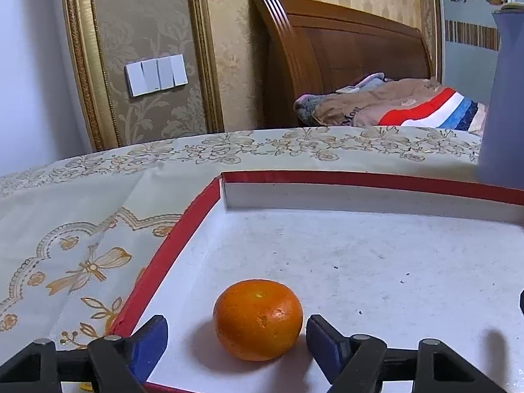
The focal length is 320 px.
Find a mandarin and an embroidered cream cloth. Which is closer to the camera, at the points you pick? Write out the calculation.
Mandarin: pixel (258, 315), depth ≈ 14.6 cm
Embroidered cream cloth: pixel (41, 252), depth ≈ 26.8 cm
Compare the depths: 14.6 < 26.8
Answer: mandarin
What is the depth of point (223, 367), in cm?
15.8
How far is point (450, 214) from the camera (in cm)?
23.9
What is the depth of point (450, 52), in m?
2.329
